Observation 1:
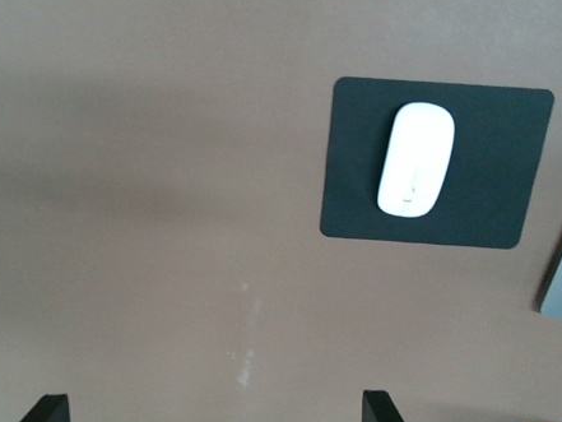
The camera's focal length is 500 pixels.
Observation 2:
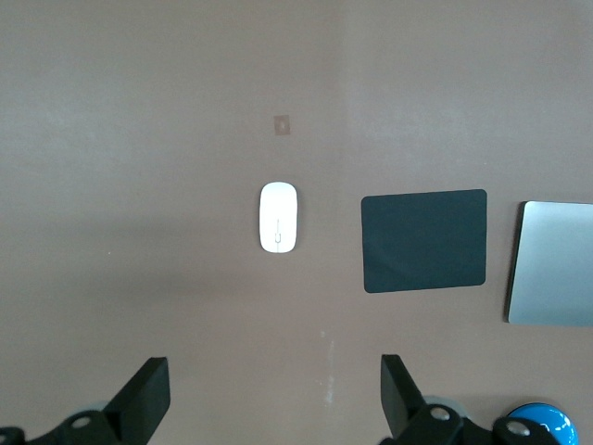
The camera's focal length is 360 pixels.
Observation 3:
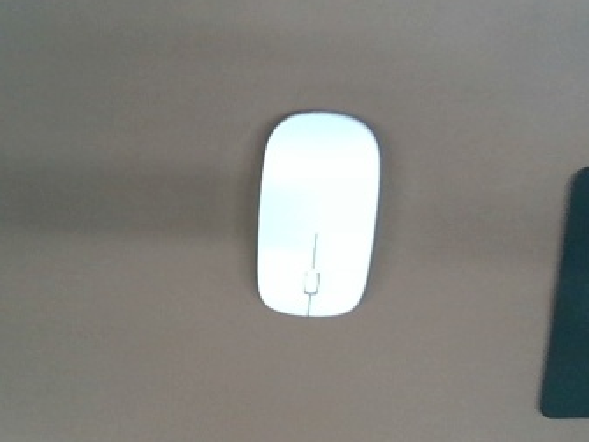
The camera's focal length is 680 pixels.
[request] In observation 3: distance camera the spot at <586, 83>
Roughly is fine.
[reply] 13 inches from the camera.
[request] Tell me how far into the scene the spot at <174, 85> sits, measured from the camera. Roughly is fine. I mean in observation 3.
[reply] 13 inches, roughly.
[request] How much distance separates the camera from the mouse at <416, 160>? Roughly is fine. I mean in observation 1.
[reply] I'd say 19 inches.
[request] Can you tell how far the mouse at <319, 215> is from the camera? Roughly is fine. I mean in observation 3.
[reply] Looks like 14 inches.
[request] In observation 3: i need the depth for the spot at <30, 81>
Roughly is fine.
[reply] Maybe 13 inches.
